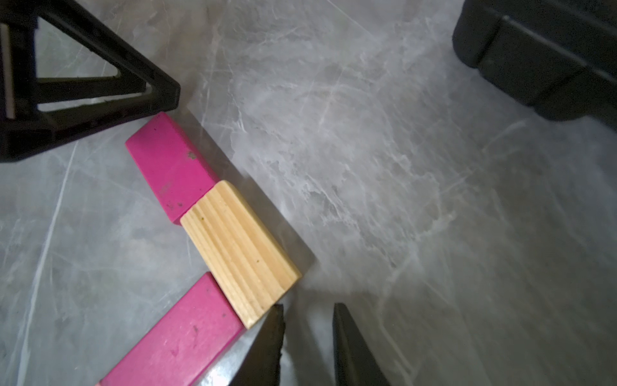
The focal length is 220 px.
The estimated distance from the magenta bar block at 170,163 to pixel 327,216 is 3.5 in.
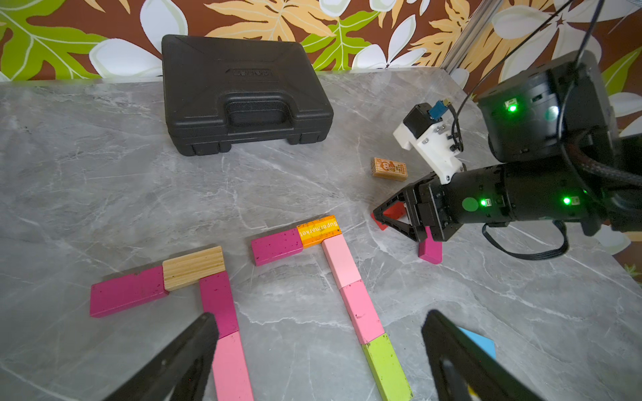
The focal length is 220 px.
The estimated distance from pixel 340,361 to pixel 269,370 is 3.0 in.
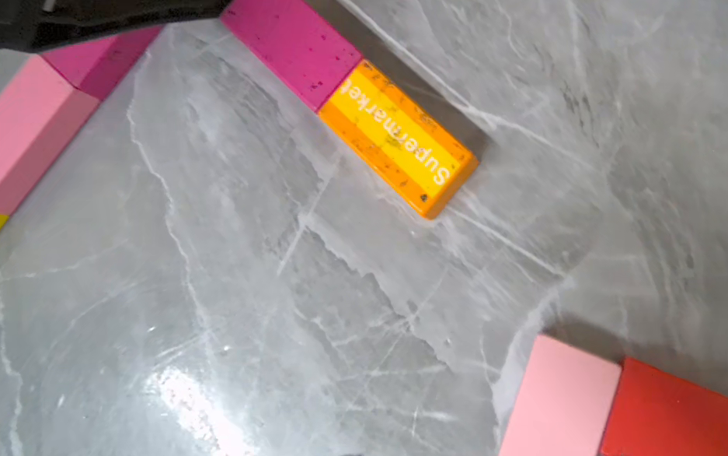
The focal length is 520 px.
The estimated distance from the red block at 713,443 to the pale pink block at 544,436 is 2.1 in.
